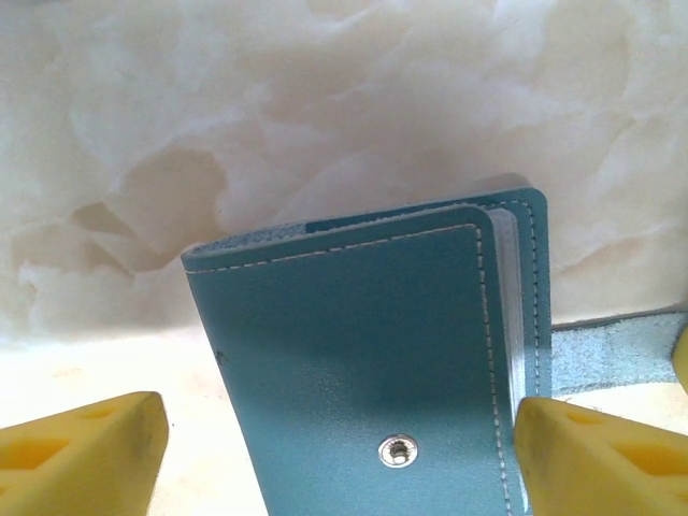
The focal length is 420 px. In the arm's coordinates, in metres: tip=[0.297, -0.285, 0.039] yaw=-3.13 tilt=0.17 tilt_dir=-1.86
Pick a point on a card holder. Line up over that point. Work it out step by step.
Card holder: pixel (366, 323)
Where the gripper would land: (340, 415)
Error right in the image ≈ 0.005 m
Error up in the image ≈ 0.025 m
Image right, in the arm's axes = (cos(yaw), sin(yaw)) = (cos(-3.13), sin(-3.13)) = (-1.000, -0.012)
Image up, in the arm's axes = (-sin(yaw), cos(yaw)) = (0.012, -1.000)
Move = error right × image right + error up × image up = 0.005 × (-1.000, -0.012) + 0.025 × (0.012, -1.000) = (-0.005, -0.025) m
New position = tip + move = (0.297, -0.285) + (-0.005, -0.025) = (0.292, -0.310) m
Length of the move = √((-0.005)² + (-0.025)²) = 0.025 m
Lined up before moving (within 0.02 m)? 0.025 ≥ 0.02, so no
